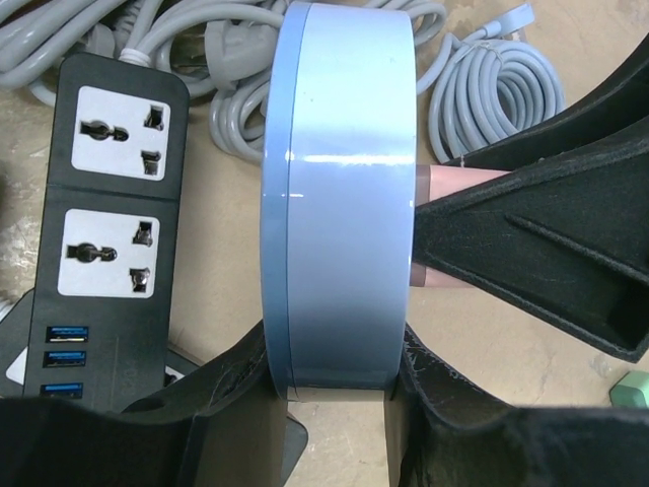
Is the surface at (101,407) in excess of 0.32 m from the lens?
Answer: no
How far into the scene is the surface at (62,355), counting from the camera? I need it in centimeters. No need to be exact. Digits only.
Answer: 17
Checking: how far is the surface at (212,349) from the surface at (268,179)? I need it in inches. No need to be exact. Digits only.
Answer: 8
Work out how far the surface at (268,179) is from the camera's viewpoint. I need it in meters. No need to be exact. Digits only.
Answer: 0.08
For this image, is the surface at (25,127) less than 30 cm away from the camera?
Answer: yes
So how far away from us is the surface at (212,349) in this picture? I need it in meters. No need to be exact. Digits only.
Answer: 0.26
